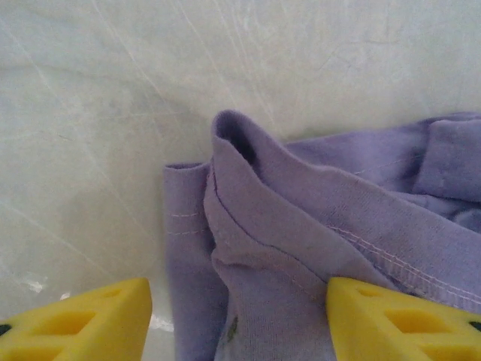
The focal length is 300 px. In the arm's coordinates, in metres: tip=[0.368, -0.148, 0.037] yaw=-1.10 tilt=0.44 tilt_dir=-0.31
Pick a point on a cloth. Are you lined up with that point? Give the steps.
Cloth: at (269, 219)
Where the gripper would land: (238, 293)
Gap right in the picture ≈ 0.009 m
Gap up in the picture ≈ 0.025 m
Picture right, in the arm's axes = (cos(yaw), sin(yaw)) = (cos(-1.10), sin(-1.10)) = (0.454, -0.891)
Picture up, in the arm's axes = (-sin(yaw), cos(yaw)) = (0.891, 0.454)
Move = gap right × picture right + gap up × picture up = 0.009 × (0.454, -0.891) + 0.025 × (0.891, 0.454) = (0.026, 0.003) m
Goal = tip + move = (0.368, -0.148) + (0.026, 0.003) = (0.394, -0.145) m
Length of the move = √(0.026² + 0.003²) = 0.026 m
Lined up (within 0.02 m)? 0.026 ≥ 0.02, so no
